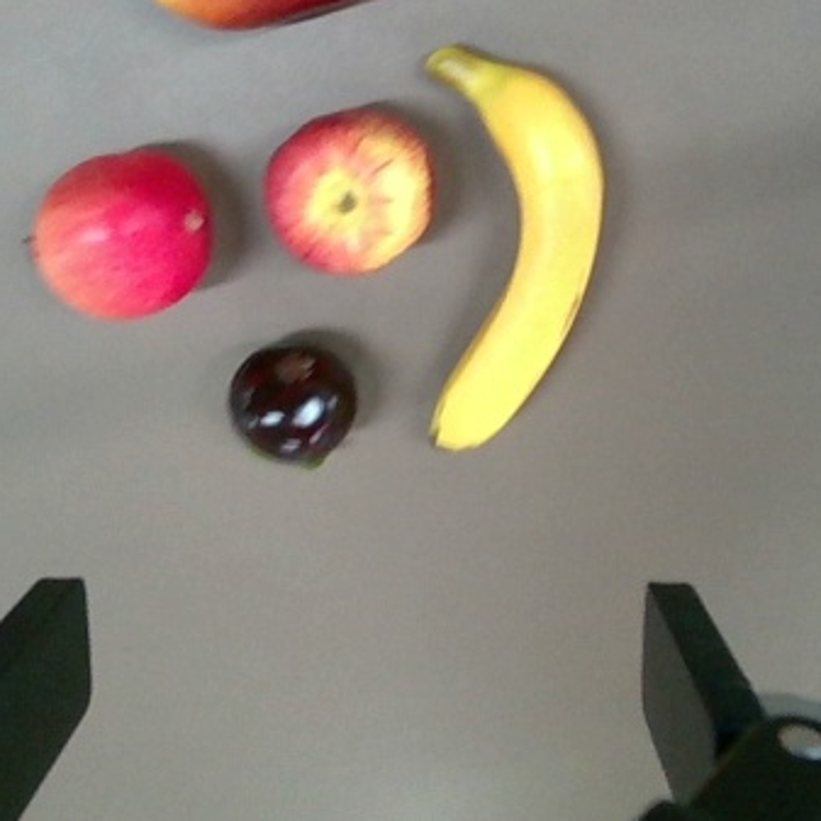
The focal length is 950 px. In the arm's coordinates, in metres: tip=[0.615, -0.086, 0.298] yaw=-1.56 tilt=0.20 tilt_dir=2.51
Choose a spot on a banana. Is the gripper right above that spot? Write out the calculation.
Banana: at (527, 252)
Going straight down, the gripper lands at: (478, 246)
Error right in the image ≈ 0.024 m
Error up in the image ≈ 0.006 m
Image right, in the arm's axes = (cos(yaw), sin(yaw)) = (cos(-1.56), sin(-1.56)) = (0.011, -1.000)
Image up, in the arm's axes = (-sin(yaw), cos(yaw)) = (1.000, 0.011)
Move = error right · image right + error up · image up = 0.024 · (0.011, -1.000) + 0.006 · (1.000, 0.011) = (0.006, -0.024) m
New position = tip + move = (0.615, -0.086) + (0.006, -0.024) = (0.621, -0.110) m
Distance to move = √(0.006² + (-0.024)²) = 0.025 m
Lined up (within 0.02 m)? 0.025 ≥ 0.02, so no
